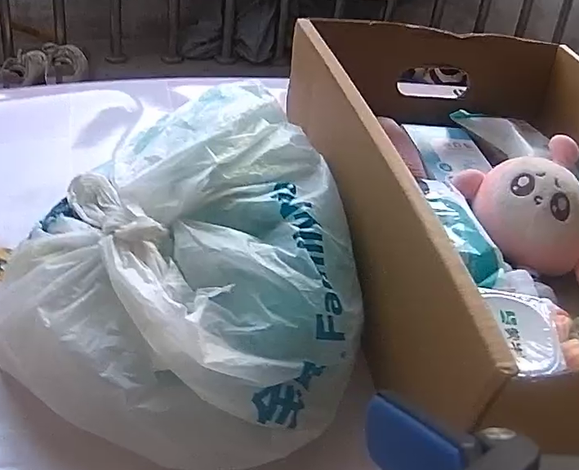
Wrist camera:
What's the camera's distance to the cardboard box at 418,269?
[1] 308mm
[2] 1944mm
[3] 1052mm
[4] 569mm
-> 1
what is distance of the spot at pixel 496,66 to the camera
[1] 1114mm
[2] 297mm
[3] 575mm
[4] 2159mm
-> 3
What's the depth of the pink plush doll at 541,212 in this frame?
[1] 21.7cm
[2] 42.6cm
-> 2
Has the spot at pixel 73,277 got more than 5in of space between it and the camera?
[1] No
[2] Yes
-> 2
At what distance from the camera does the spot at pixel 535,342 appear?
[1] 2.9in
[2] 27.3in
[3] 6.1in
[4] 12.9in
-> 4
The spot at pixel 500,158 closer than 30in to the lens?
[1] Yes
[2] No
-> 1
